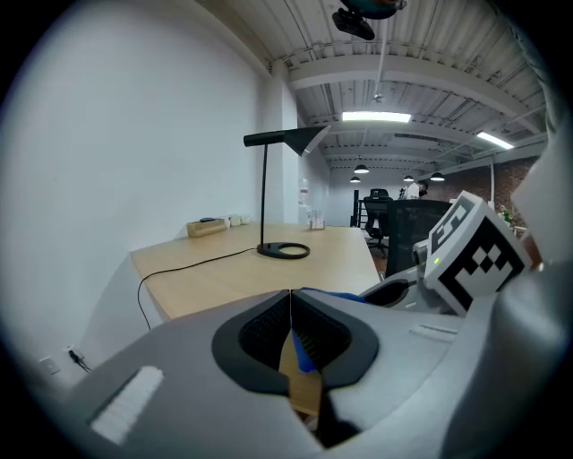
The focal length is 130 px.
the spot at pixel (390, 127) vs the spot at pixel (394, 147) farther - the spot at pixel (394, 147)
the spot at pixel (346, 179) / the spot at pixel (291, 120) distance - 3.63 m
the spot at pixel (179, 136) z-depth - 0.61 m
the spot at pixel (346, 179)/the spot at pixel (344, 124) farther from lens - the spot at pixel (346, 179)
